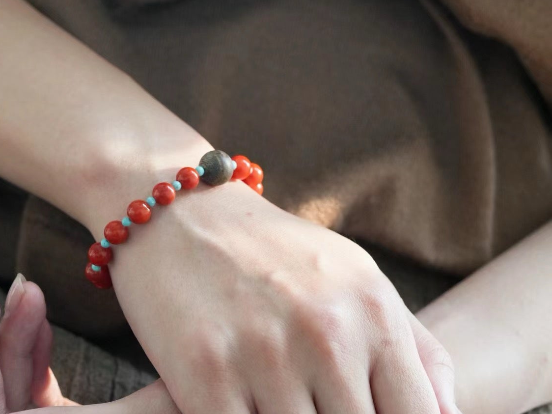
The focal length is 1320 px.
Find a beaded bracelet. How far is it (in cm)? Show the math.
Position in the image: (164, 196)
Endpoints: (83, 271), (244, 156)
Size in the image = √((244 − 83)² + (271 − 156)²) = 198 px
Real size ≈ 6.9 cm
Depth = focal length × real size ÷ size in the image = 1320 × 6.9 ÷ 198 = 46.0 cm
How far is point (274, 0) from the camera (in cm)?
53.5
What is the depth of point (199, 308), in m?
0.431
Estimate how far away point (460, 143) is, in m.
0.529
